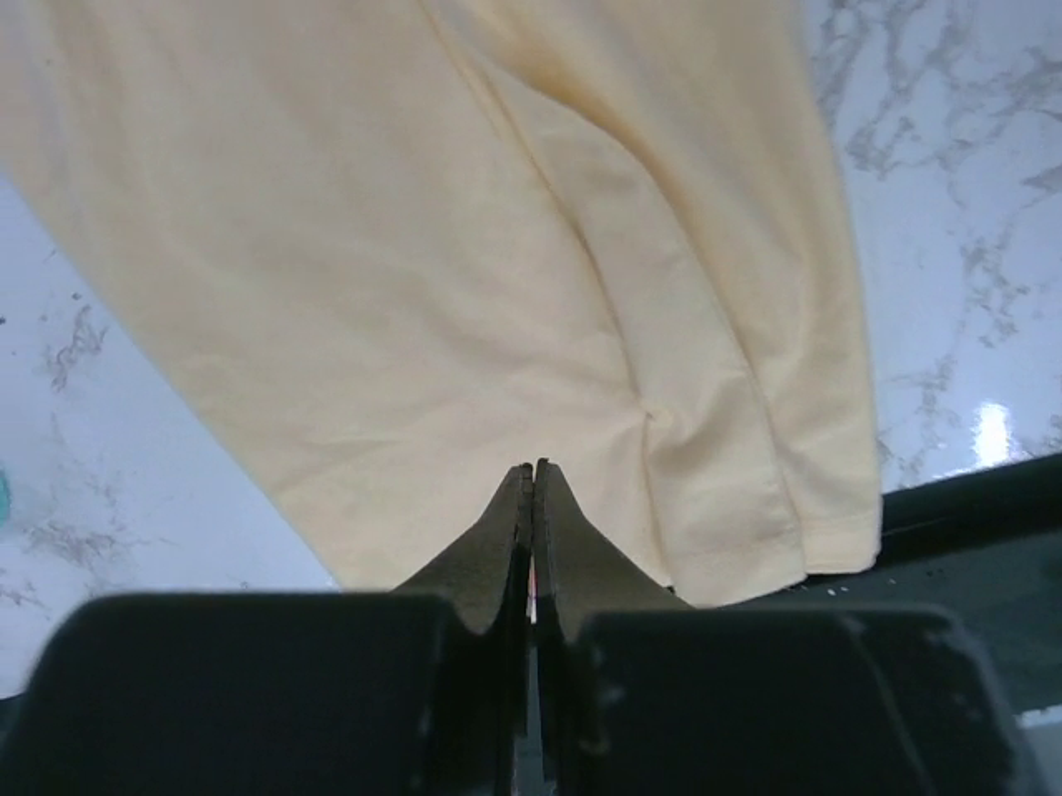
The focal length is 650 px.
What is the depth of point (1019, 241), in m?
0.21
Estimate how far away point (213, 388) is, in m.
0.24
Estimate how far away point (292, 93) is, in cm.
19.5
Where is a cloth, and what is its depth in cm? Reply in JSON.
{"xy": [425, 244], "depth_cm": 21.6}
